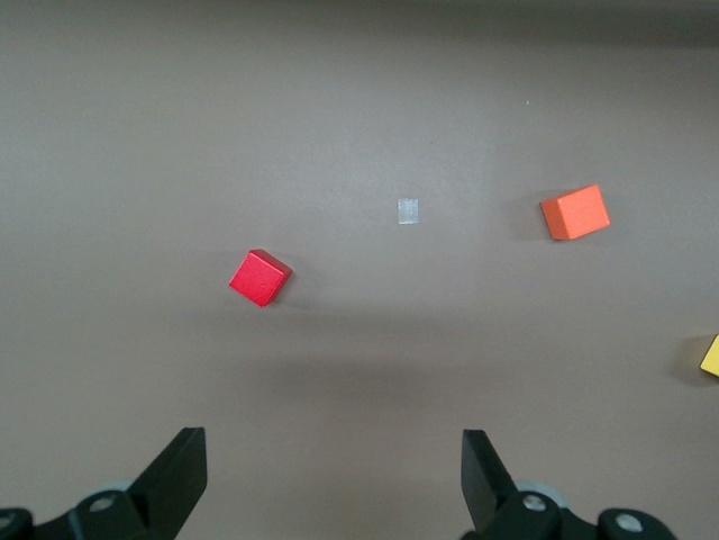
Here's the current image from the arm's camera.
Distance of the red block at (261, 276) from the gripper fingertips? 0.350 meters from the fingertips.
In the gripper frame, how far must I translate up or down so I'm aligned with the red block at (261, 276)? The up/down move of the end effector in its own frame that lines it up with the red block at (261, 276) is 0.032 meters up.
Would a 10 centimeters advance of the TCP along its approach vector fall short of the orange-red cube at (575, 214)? Yes
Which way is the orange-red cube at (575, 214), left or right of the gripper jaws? I'm going with right.
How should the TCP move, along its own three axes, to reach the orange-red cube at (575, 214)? Go 0.250 meters to the right, 0.102 meters up and 0.335 meters forward.
